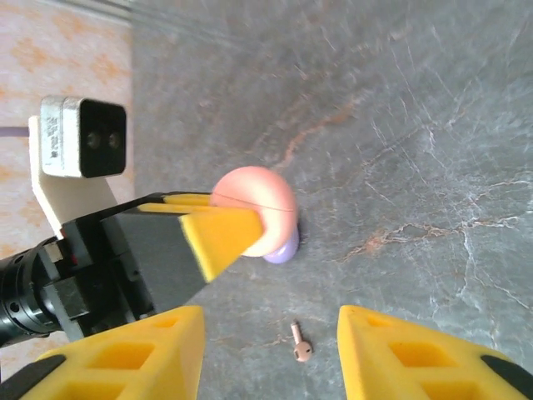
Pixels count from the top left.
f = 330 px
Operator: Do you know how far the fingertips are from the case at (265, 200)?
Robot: 3.1 inches.
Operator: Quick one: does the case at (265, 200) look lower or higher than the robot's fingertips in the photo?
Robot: Higher.
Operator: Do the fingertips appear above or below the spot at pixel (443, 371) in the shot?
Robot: Above.
